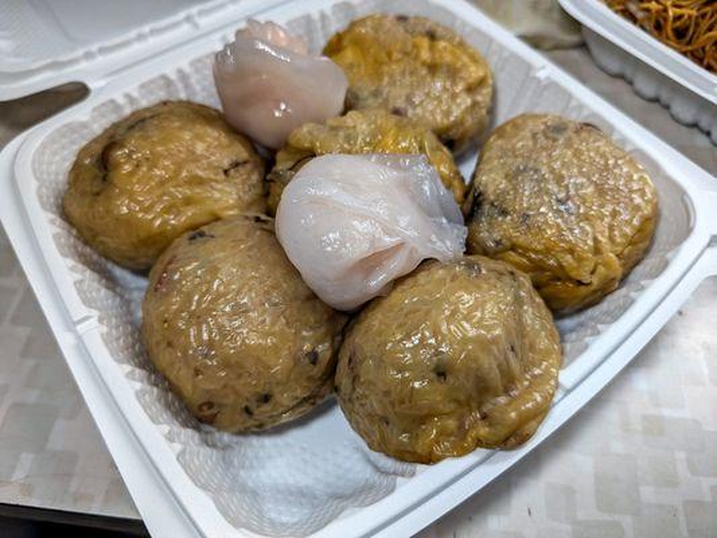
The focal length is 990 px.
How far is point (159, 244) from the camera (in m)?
0.326
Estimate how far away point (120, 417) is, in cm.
29.6
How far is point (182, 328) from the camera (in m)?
0.295
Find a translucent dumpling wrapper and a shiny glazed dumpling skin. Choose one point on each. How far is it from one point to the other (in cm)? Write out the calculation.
Translucent dumpling wrapper: at (366, 223), depth ~ 29.3 cm
Shiny glazed dumpling skin: at (449, 363), depth ~ 27.5 cm
Gap across the image ~ 4.6 cm
Depth gap = 29.3 - 27.5 = 1.8 cm
Total distance = sqrt(gap across the image**2 + depth gap**2) = sqrt(4.6**2 + 1.8**2) = 4.9 cm
